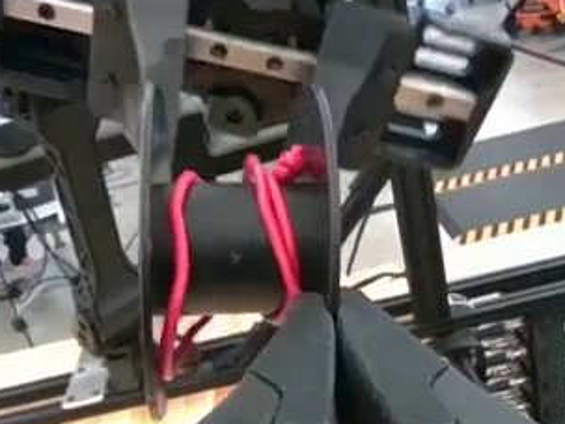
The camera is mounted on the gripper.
The spot at x=532, y=327 — depth? No need to be exact.
Answer: From where the picture was taken, the spot at x=532, y=327 is about 70 cm away.
Between the spot at x=357, y=202 and the spot at x=532, y=320, how far is it? No need to be exact.
Answer: Between the spot at x=532, y=320 and the spot at x=357, y=202, the distance is 26 cm.
Which is nearer to us in this shot, the spot at x=118, y=64 or the spot at x=291, y=421?
Answer: Checking the spot at x=118, y=64 against the spot at x=291, y=421, the one with less depth is the spot at x=291, y=421.
Determine the distance from the spot at x=280, y=210 to the spot at x=118, y=64. No need to be exact.
Answer: A string stretched from the spot at x=280, y=210 to the spot at x=118, y=64 would measure 11 cm.
the spot at x=357, y=202 further than 100 cm from cam
Yes or no?
Answer: no
The spot at x=280, y=210 is it farther from camera than the spot at x=532, y=320? Yes or no?
Answer: no
